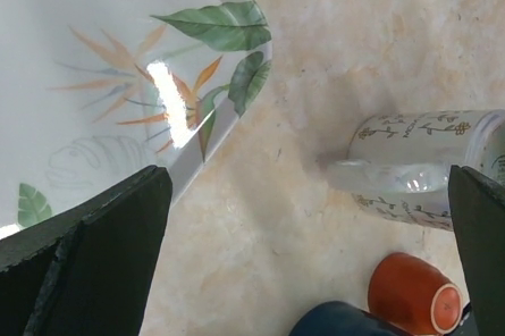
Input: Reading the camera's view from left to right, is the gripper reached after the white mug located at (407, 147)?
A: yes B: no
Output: B
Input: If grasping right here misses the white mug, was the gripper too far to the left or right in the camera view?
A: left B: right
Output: A
